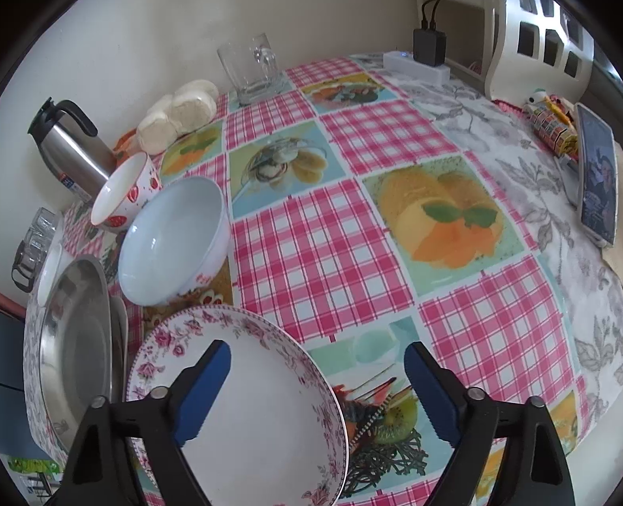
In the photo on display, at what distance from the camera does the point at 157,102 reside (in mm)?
324

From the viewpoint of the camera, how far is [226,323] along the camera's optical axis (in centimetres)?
15.6

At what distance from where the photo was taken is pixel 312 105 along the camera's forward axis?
28.9 cm

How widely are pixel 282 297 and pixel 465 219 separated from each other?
16.2 centimetres

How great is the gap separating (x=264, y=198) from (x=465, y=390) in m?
0.215

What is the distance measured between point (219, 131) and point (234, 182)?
14.0cm

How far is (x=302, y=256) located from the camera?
0.617ft

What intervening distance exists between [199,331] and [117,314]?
0.100 metres

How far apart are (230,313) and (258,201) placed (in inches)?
4.62

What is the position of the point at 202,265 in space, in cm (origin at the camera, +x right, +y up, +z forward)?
(-6.8, -0.7, 14.2)

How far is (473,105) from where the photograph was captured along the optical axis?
0.811 ft

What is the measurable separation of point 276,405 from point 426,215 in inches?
7.20

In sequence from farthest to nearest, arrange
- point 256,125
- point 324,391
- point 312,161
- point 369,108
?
1. point 256,125
2. point 369,108
3. point 312,161
4. point 324,391

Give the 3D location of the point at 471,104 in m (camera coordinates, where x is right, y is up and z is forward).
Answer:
(0.231, 0.226, 0.249)

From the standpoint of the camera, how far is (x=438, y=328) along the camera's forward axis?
0.464 feet

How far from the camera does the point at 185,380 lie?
0.069 meters

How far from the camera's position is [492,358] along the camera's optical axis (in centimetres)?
12.0

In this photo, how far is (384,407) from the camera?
0.413 ft

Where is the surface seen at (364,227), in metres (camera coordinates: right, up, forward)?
(0.041, 0.020, 0.187)

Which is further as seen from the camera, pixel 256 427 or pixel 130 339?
pixel 130 339

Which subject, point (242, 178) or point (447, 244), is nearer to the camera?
point (447, 244)

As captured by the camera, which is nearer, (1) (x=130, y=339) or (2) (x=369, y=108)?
(1) (x=130, y=339)

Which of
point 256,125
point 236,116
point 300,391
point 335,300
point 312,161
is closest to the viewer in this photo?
point 300,391
